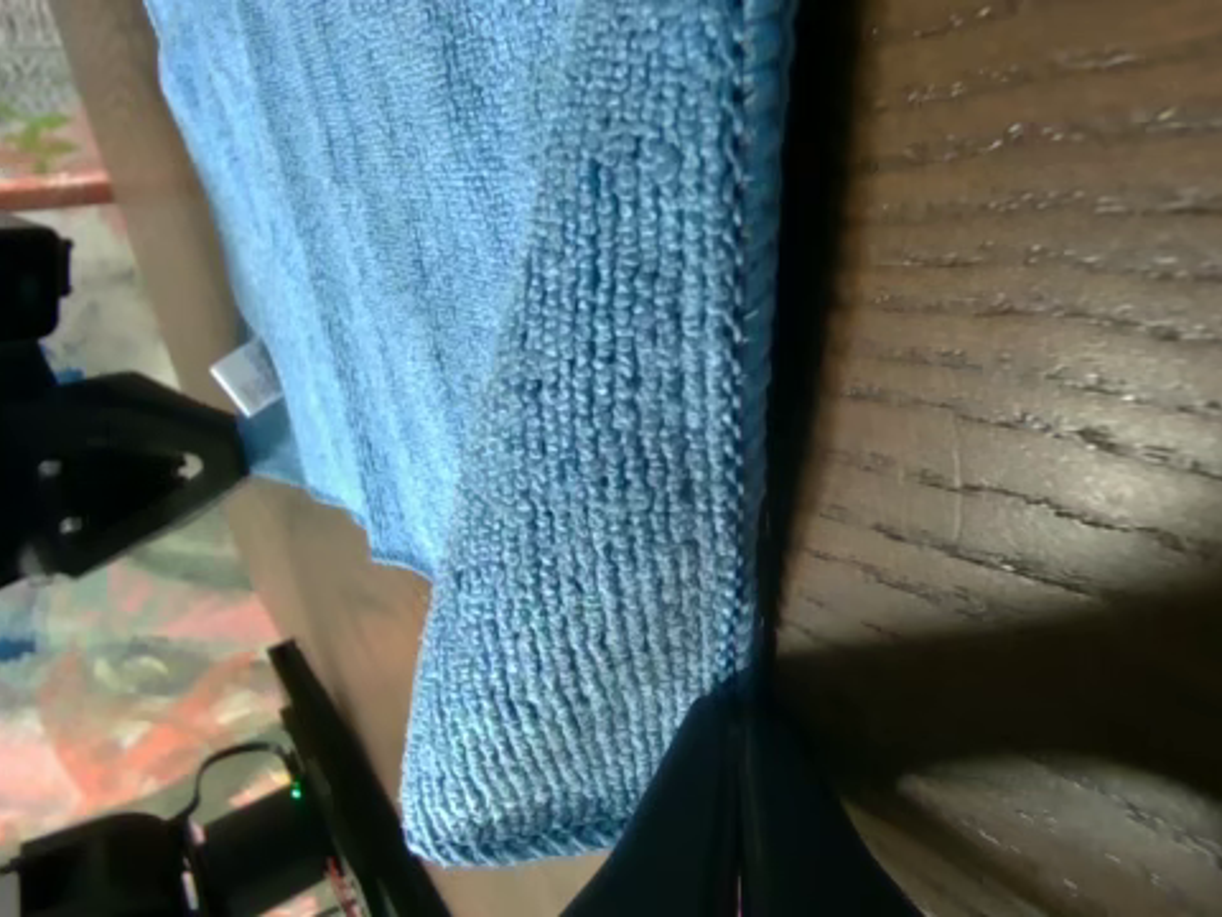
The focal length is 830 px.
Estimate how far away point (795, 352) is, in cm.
7.0
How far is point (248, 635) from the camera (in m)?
1.229
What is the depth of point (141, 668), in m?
1.156
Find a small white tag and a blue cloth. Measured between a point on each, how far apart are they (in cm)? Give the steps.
Small white tag: pixel (248, 380), depth ~ 28.3 cm
Blue cloth: pixel (487, 164), depth ~ 10.3 cm
Offset across the image ~ 13.6 cm
Depth offset = 28.3 - 10.3 = 18.0 cm
Distance = sqrt(offset across the image**2 + depth offset**2) = sqrt(13.6**2 + 18.0**2) = 22.6 cm
